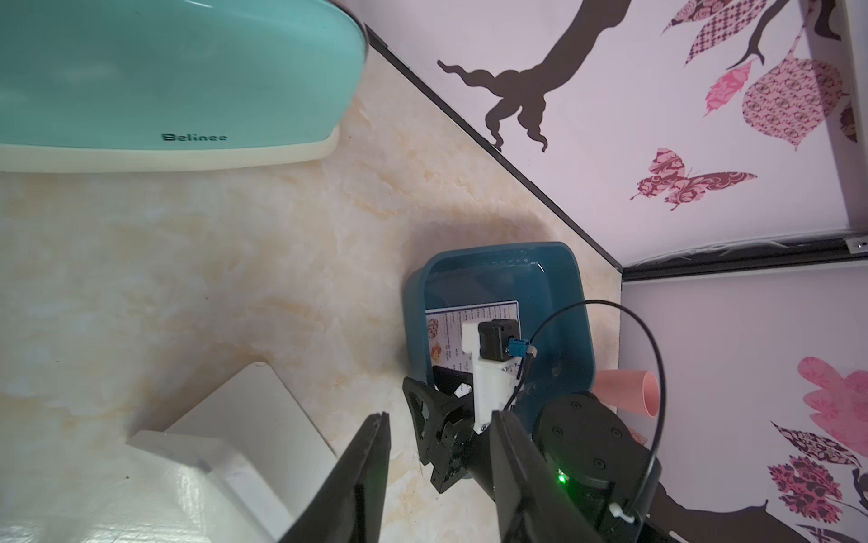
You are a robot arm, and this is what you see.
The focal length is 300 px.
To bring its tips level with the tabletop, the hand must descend 0.274 metres.
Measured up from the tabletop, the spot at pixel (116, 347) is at 0.000 metres.
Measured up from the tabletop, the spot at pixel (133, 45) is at 0.150 metres.
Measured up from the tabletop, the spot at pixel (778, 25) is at 0.352 metres.
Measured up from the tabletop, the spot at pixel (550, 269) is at 0.044 metres.
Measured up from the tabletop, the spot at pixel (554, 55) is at 0.151 metres.
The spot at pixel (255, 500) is 0.208 metres above the tabletop.
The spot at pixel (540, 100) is 0.098 metres above the tabletop.
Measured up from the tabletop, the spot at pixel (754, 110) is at 0.314 metres.
